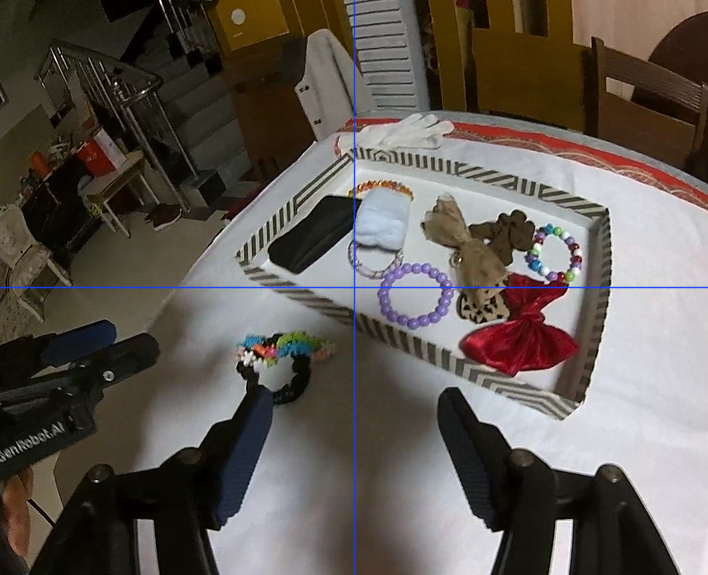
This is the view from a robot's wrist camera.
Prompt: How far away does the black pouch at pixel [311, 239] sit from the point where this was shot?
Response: approx. 32.0 cm

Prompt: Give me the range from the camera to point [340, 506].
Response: approx. 18.6 cm

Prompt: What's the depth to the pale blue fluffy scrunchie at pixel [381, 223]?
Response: approx. 28.8 cm

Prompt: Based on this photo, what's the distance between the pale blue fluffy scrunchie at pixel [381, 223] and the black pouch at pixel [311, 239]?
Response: approx. 7.5 cm

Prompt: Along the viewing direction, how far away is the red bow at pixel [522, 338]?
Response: approx. 21.5 cm

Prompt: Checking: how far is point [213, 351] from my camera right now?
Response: approx. 29.2 cm

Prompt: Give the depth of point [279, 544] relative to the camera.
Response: approx. 17.2 cm

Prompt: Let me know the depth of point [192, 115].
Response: approx. 215.9 cm

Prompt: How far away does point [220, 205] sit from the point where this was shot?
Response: approx. 202.0 cm

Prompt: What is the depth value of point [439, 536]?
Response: approx. 15.9 cm

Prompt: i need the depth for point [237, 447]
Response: approx. 7.8 cm

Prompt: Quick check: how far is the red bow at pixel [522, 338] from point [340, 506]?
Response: approx. 17.6 cm

